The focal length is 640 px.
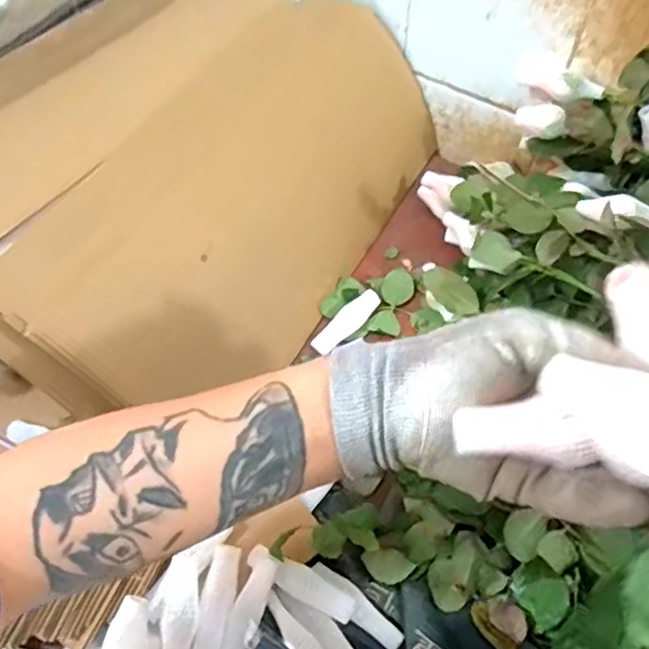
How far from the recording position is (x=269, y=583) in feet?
1.651

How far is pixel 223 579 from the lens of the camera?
50.4 centimetres

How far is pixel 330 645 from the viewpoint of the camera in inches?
18.86

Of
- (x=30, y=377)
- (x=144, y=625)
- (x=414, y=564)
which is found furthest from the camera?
(x=30, y=377)

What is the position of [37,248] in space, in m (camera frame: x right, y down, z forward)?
(-0.267, -0.071, 0.593)

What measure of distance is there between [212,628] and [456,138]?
0.667 metres

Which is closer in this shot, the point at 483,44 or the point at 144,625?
the point at 144,625

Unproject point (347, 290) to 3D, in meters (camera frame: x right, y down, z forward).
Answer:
(0.026, -0.038, 0.723)

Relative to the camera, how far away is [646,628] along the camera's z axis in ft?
0.703

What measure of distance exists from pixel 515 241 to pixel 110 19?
54.6 centimetres

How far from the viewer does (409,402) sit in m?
0.281

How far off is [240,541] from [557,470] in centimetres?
33.5

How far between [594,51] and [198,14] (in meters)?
0.466

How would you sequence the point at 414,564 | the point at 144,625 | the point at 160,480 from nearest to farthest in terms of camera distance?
the point at 160,480
the point at 144,625
the point at 414,564

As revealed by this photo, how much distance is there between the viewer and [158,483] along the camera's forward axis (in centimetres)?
29.1

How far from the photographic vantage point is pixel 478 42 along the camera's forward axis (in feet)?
2.418

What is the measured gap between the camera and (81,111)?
0.717 metres

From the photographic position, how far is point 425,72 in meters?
0.815

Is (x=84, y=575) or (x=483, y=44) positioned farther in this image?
(x=483, y=44)

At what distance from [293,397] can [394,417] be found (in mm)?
48

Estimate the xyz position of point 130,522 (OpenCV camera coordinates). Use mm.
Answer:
(-89, 91, 291)

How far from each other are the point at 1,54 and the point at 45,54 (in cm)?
5.7

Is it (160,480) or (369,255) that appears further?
(369,255)
